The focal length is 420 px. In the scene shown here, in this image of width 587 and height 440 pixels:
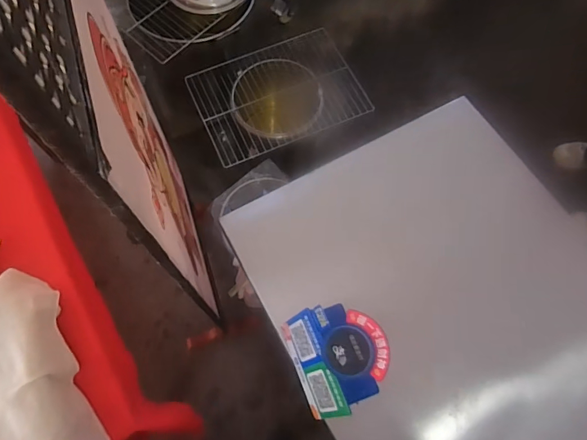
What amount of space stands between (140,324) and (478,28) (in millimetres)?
1940

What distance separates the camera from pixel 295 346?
71.7cm

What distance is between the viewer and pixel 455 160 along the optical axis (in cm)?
91.1

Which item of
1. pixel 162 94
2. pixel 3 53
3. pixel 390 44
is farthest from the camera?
pixel 390 44

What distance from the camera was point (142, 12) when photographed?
1.52 metres

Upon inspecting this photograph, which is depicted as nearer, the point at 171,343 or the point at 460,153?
the point at 460,153

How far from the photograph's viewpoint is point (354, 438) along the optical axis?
2.379 feet

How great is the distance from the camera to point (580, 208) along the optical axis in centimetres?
185.8

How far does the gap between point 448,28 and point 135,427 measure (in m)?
2.04

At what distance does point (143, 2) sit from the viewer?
1510 millimetres

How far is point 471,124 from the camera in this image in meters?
0.91

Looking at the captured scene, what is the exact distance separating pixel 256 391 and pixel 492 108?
4.800 ft

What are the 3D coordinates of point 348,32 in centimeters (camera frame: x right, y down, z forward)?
(27.0, -93.5, 212.1)

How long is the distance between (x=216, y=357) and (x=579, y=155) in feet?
5.53

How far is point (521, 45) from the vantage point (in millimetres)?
1875

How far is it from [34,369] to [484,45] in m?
2.05

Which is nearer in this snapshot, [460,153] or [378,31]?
[460,153]

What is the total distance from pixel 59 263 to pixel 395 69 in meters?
1.71

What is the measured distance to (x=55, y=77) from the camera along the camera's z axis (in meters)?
0.32

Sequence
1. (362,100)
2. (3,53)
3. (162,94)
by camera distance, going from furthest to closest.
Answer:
(162,94), (362,100), (3,53)

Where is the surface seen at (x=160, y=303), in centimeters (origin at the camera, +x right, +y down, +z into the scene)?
(-48.9, 30.7, 152.4)

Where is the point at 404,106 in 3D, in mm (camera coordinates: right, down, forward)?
(493, -507, 1928)

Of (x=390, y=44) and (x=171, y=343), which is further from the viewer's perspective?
(x=390, y=44)
